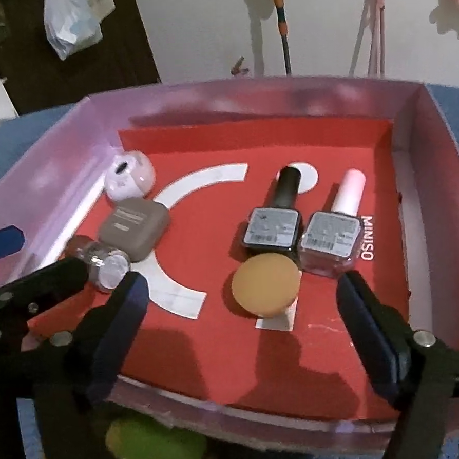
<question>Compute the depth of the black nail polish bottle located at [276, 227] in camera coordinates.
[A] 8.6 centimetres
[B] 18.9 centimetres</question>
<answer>B</answer>
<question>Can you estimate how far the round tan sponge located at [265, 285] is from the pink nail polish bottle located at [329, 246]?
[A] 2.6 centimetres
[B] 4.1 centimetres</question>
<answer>B</answer>
